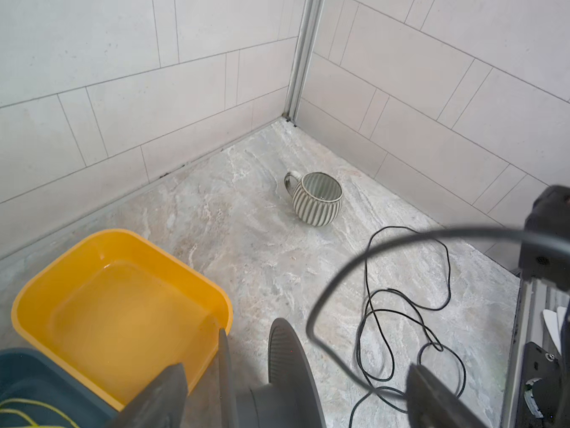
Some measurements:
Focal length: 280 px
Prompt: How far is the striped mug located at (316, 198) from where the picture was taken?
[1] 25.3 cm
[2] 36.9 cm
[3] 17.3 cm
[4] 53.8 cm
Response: [4] 53.8 cm

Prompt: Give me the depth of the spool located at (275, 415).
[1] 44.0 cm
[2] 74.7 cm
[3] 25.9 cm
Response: [3] 25.9 cm

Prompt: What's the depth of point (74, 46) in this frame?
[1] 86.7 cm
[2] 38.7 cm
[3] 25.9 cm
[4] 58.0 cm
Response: [2] 38.7 cm

